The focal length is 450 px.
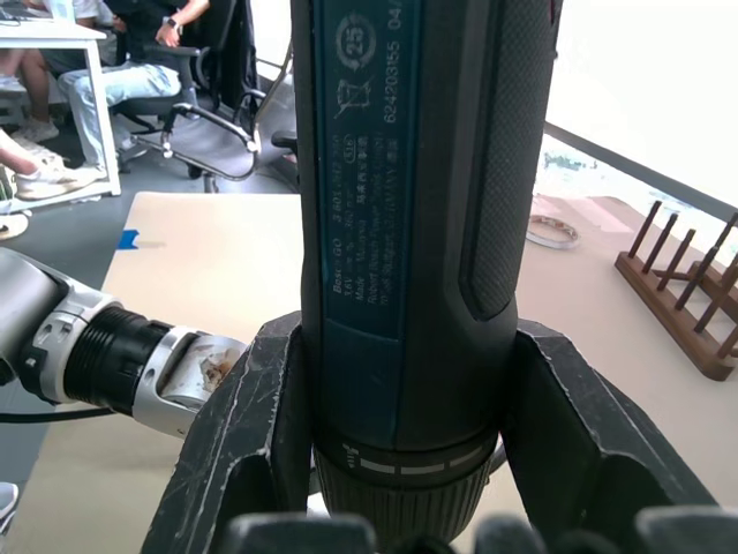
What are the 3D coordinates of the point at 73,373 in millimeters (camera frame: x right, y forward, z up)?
(-175, 263, -59)

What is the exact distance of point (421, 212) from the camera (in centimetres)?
6.0

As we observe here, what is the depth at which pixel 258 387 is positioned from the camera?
6.7 cm

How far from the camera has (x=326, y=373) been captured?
7.6 cm

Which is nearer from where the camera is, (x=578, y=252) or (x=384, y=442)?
(x=384, y=442)

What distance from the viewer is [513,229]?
66 millimetres

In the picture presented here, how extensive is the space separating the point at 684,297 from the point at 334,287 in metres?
0.548

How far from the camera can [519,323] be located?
8.4cm

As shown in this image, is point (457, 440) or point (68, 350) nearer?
point (457, 440)

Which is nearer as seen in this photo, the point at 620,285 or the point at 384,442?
the point at 384,442

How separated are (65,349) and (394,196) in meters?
0.275

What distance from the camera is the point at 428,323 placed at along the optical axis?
6.6 centimetres

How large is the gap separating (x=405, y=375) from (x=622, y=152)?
3.345ft

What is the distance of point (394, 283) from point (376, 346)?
0.036 feet

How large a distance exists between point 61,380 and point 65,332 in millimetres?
28

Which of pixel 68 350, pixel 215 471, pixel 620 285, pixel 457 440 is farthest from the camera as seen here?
pixel 620 285

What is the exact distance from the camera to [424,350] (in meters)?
0.068

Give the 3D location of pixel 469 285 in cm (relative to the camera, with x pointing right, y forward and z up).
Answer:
(1.4, 6.5, -0.2)

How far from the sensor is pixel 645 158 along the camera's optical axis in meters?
0.875

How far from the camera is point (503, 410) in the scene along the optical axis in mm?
84

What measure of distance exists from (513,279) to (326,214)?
31mm

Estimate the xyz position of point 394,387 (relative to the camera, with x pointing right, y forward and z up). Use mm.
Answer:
(4, 71, -18)

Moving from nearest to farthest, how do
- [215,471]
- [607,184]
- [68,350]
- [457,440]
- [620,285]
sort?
[215,471] < [457,440] < [68,350] < [620,285] < [607,184]
